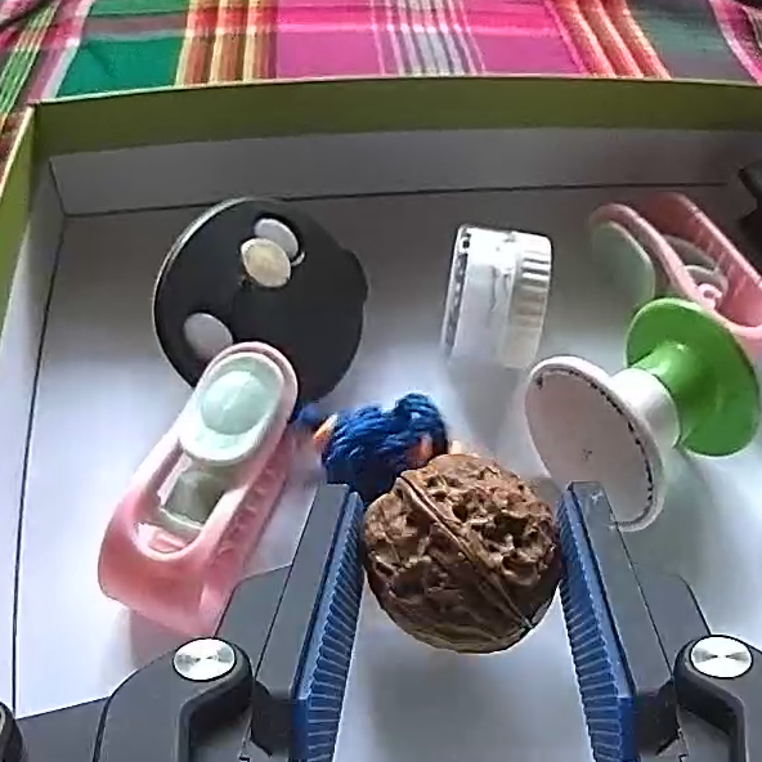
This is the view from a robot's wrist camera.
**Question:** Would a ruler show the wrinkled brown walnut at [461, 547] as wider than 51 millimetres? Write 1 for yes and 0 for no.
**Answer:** 0

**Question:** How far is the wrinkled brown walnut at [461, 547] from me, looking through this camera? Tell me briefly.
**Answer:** Looks like 105 millimetres.

